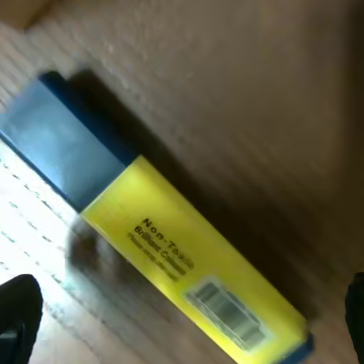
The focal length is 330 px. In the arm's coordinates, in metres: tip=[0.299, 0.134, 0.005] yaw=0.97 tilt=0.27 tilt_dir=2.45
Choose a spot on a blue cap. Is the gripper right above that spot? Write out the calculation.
Blue cap: pixel (67, 140)
Spot straight below the gripper: (190, 297)
Offset right in the picture ≈ -0.032 m
Offset up in the picture ≈ 0.046 m
Picture right, in the arm's axes = (cos(yaw), sin(yaw)) = (cos(0.97), sin(0.97)) = (0.565, 0.825)
Picture up, in the arm's axes = (-sin(yaw), cos(yaw)) = (-0.825, 0.565)
Move = offset right * picture right + offset up * picture up = -0.032 * (0.565, 0.825) + 0.046 * (-0.825, 0.565) = (-0.056, 0.000) m
New position = tip + move = (0.299, 0.134) + (-0.056, 0.000) = (0.243, 0.134) m
Distance to move = sqrt((-0.056)^2 + 0.000^2) = 0.056 m
Lined up (within 0.02 m)? 0.056 >= 0.02, so no
